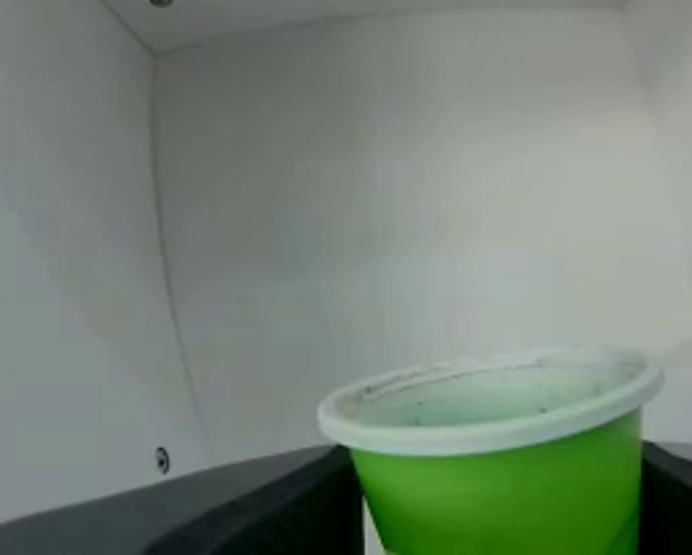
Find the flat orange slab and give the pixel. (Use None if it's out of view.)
None
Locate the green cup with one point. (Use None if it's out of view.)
[502, 534]
